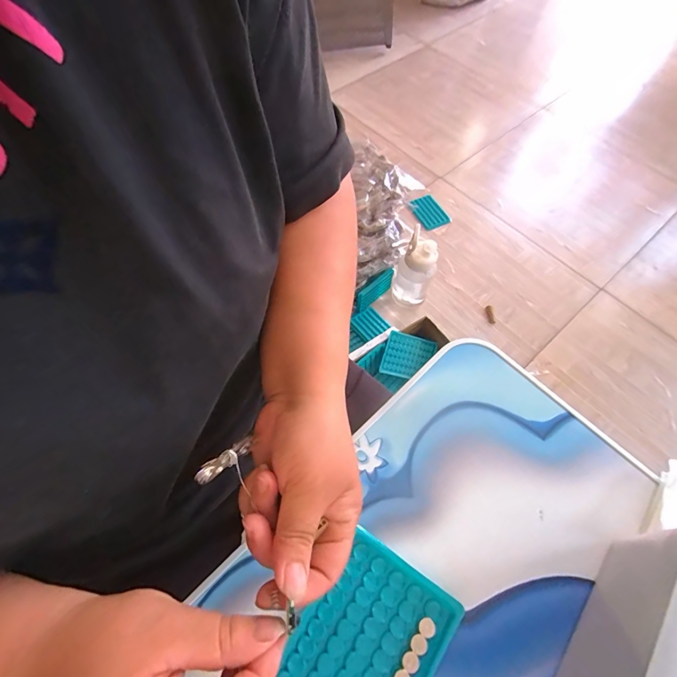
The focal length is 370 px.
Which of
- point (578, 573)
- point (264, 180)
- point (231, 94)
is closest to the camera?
point (231, 94)

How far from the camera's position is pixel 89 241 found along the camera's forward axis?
164mm

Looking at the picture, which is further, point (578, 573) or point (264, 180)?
point (578, 573)

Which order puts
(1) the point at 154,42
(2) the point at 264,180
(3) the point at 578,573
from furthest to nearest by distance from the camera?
(3) the point at 578,573, (2) the point at 264,180, (1) the point at 154,42

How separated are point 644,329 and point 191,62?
1.203 metres

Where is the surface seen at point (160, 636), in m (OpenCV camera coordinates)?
(-0.082, 0.138, 0.169)

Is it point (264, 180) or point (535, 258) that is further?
point (535, 258)

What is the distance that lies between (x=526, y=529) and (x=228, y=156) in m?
0.339

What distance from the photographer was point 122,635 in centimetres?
16.8

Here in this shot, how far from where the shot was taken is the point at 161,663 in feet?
0.530

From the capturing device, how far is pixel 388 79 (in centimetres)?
162.9

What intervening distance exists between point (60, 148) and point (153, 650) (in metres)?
0.217

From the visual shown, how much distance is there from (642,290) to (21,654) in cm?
136.5

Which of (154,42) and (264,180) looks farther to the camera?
(264,180)

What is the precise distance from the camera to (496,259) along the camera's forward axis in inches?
42.17

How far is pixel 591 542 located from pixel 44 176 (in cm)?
41.4

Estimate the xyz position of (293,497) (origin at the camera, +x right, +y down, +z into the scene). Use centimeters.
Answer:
(-2.5, 8.9, 20.5)

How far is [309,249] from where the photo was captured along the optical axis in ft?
0.909

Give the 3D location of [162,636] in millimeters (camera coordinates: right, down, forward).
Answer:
(-81, 138, 170)

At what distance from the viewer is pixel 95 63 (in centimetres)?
14.3

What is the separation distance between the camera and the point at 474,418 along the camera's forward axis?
331mm

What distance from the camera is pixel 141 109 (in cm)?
15.8

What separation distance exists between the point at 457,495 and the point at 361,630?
121 mm
